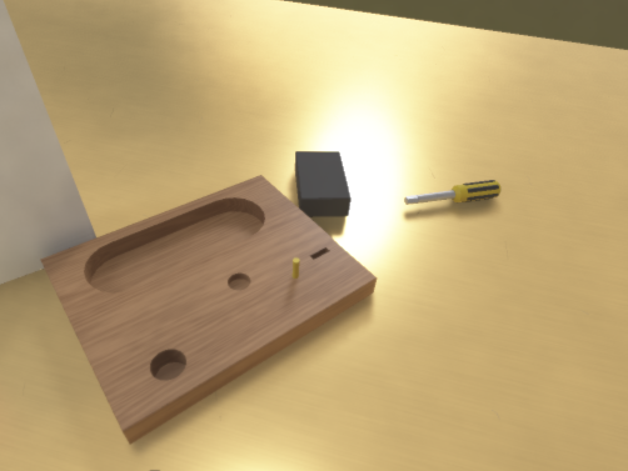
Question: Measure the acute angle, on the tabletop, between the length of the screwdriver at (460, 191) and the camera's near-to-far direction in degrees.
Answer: 71 deg.

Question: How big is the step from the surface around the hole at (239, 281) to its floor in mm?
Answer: 6 millimetres.

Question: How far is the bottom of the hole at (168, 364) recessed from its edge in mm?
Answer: 14 millimetres.

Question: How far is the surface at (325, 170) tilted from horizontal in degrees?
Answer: 0 deg.

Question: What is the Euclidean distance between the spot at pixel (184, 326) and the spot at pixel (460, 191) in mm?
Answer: 253 millimetres.

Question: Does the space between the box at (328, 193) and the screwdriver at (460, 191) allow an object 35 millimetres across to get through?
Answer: Yes.

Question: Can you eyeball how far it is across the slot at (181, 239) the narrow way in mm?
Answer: 50 millimetres.

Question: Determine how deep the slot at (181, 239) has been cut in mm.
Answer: 14 millimetres.

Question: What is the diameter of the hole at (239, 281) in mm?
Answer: 15 millimetres.

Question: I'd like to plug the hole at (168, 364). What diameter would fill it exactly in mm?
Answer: 20 millimetres.

